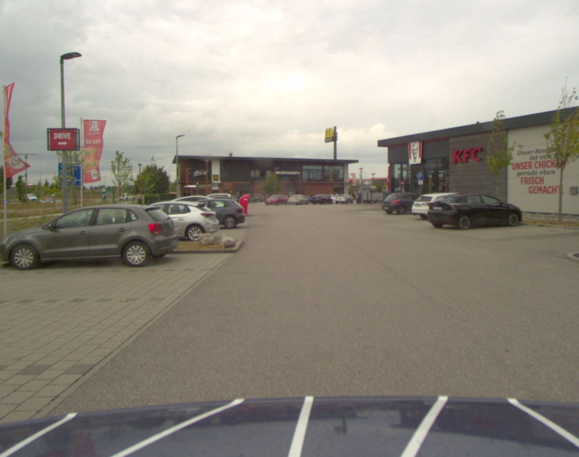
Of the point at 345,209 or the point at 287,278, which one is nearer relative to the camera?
the point at 287,278

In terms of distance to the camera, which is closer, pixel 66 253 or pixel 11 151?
pixel 66 253

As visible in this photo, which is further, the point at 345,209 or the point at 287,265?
the point at 345,209

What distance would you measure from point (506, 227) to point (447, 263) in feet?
32.9

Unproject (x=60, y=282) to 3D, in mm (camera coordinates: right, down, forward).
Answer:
(-4688, 1081, 8579)

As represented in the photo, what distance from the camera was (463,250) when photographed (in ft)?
36.4

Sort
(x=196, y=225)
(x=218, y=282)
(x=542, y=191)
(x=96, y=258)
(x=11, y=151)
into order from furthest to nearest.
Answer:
(x=542, y=191) → (x=11, y=151) → (x=196, y=225) → (x=96, y=258) → (x=218, y=282)

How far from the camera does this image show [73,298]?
23.5 feet

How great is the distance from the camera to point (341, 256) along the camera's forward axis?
10714 millimetres

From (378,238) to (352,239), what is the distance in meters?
0.93

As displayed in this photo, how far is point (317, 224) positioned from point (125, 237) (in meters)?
13.4

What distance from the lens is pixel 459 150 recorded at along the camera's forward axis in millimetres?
28324

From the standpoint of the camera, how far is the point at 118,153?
28.2 metres

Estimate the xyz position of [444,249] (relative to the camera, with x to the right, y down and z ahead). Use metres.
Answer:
(4.52, 0.59, 11.29)

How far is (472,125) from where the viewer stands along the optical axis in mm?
26629

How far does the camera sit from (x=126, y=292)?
7490 millimetres

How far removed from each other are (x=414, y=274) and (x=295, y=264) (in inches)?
118

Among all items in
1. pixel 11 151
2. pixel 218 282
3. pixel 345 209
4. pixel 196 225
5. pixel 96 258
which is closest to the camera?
pixel 218 282

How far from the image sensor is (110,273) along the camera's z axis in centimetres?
944

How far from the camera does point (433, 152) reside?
31698 mm

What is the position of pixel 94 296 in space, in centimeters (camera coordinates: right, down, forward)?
(-340, 116, 727)

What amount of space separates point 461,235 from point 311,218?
463 inches

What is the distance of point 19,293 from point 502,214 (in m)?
16.6
